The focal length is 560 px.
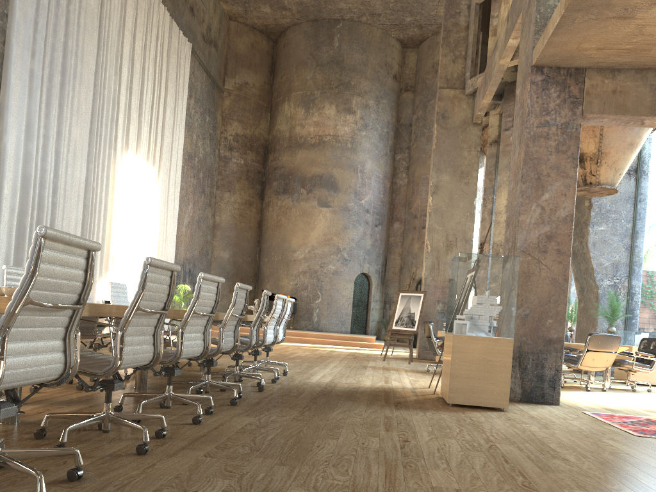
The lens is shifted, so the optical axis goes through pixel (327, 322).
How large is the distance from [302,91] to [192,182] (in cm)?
565

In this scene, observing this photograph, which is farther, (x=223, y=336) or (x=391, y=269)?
(x=391, y=269)

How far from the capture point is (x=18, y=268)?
4847 millimetres

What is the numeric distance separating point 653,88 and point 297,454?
236 inches

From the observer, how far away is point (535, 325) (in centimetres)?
643

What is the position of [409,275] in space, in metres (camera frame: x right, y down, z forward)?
(3.04, -1.74, 21.12)

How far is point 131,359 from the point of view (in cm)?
302

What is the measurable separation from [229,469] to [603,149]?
10.2 m

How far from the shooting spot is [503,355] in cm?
557

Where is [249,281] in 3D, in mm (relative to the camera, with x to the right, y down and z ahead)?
(-3047, -1575, 21858)

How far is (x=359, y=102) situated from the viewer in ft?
66.7

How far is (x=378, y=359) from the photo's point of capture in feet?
40.1

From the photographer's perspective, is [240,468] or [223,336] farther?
[223,336]

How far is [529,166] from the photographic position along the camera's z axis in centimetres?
645

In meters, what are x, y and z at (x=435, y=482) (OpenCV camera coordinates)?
(0.54, 0.80, 2.82)

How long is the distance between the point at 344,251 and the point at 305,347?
632 centimetres

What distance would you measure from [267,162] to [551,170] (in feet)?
55.6

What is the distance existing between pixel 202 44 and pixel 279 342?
14446 millimetres

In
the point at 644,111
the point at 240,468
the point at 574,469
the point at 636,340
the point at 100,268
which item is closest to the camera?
the point at 240,468

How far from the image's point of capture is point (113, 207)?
12.8 metres

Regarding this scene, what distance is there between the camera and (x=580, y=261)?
13.2 meters

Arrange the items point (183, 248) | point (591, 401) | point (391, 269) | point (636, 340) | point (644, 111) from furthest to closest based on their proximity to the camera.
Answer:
point (636, 340) > point (391, 269) > point (183, 248) > point (591, 401) > point (644, 111)

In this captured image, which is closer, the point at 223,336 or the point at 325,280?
the point at 223,336
